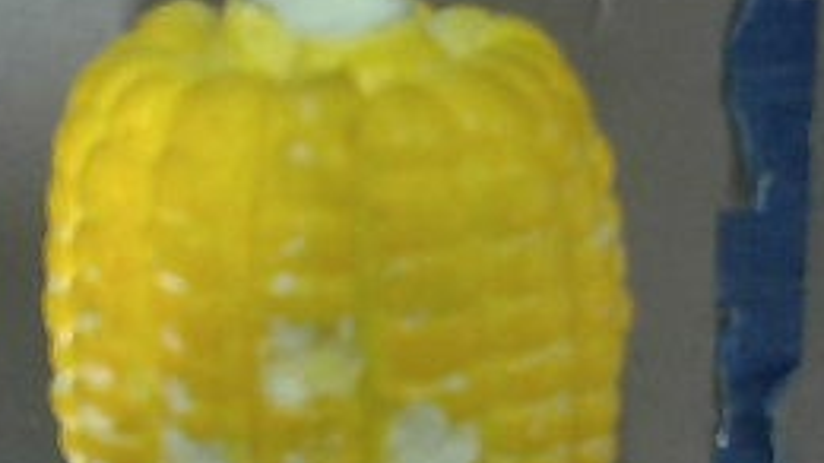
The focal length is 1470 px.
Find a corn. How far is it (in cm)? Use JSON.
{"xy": [340, 306], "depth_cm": 11.5}
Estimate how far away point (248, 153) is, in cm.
11.7
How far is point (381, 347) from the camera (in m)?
0.12
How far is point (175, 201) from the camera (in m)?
0.12
